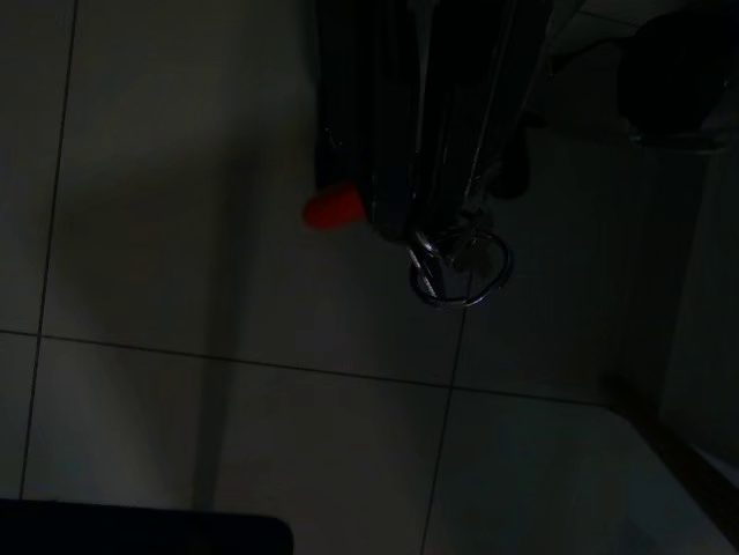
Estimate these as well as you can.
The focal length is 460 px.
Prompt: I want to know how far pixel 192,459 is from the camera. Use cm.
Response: roughly 68.2cm

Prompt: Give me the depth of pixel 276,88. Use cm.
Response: roughly 63.2cm

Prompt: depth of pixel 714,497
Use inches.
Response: roughly 19.3in

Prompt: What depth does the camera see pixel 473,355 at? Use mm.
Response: roughly 708mm

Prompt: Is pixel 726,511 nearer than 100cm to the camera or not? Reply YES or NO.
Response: YES

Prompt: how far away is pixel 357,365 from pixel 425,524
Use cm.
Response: roughly 29.2cm

